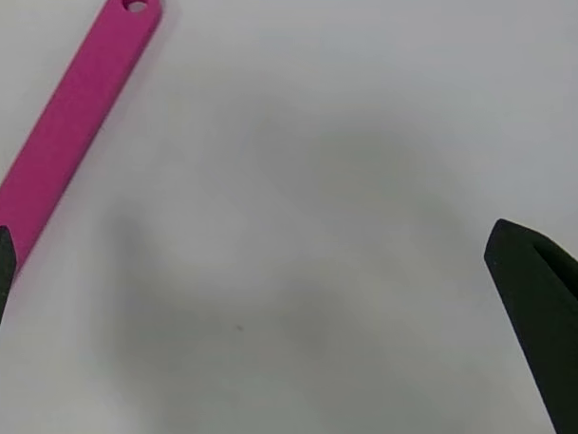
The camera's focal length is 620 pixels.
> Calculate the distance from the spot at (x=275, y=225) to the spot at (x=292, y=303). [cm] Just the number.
2.6
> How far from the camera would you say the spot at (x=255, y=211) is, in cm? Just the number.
20.6
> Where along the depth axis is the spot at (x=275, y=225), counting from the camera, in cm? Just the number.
20.5
